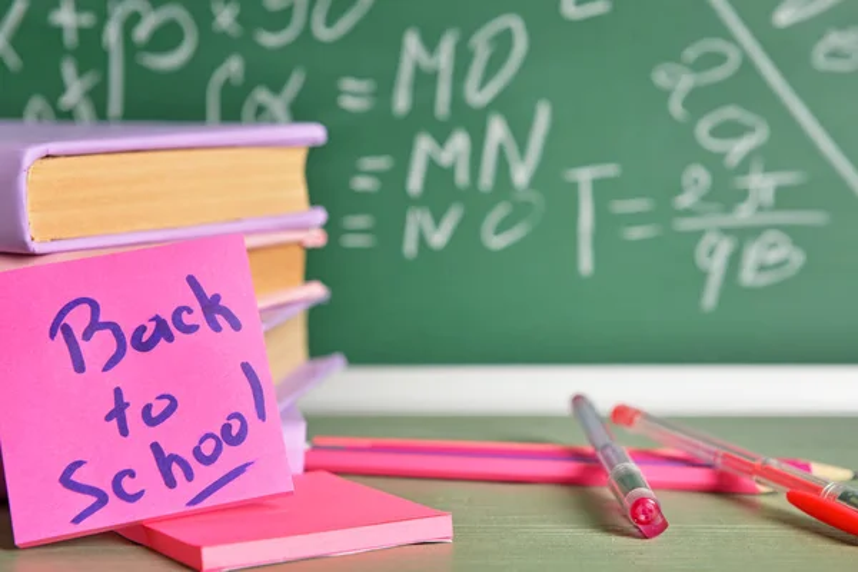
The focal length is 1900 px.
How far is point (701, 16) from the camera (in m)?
0.679
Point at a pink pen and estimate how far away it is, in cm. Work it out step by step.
Location: (621, 472)
Opposite edges: (575, 396), (658, 534)
Apparent size = √((658 - 575)² + (534 - 396)²) = 161 px
True size ≈ 4.7 cm
Distance = focal length · true size / apparent size = 1900 · 4.7 / 161 = 55.5 cm
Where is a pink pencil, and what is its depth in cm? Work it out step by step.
Location: (549, 449)
Opposite edges: (313, 441), (854, 475)
Apparent size = √((854 - 313)² + (475 - 441)²) = 542 px
True size ≈ 17.5 cm
Distance = focal length · true size / apparent size = 1900 · 17.5 / 542 = 61.3 cm
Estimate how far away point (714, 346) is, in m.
0.693
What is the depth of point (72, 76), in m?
0.688
